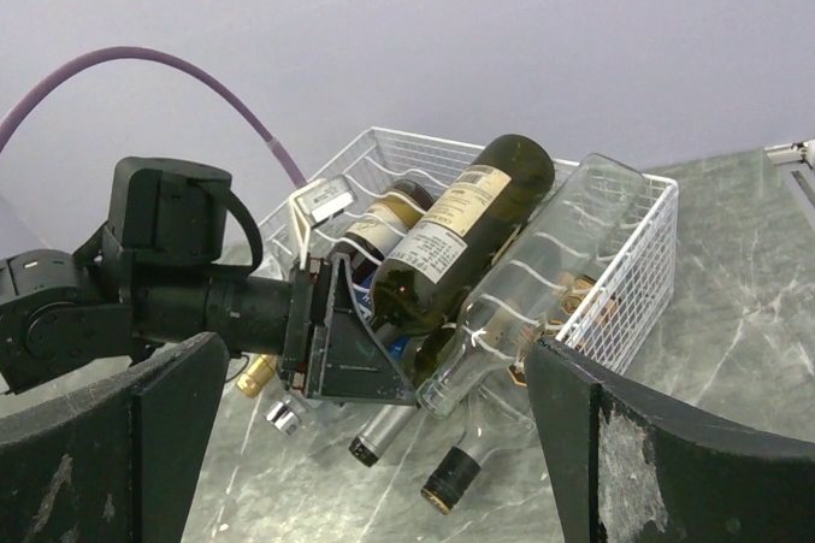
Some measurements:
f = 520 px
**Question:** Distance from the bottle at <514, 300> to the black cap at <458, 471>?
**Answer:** 0.142 meters

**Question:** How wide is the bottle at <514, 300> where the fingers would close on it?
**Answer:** 0.056 meters

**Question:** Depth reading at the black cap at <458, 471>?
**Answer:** 0.410 meters

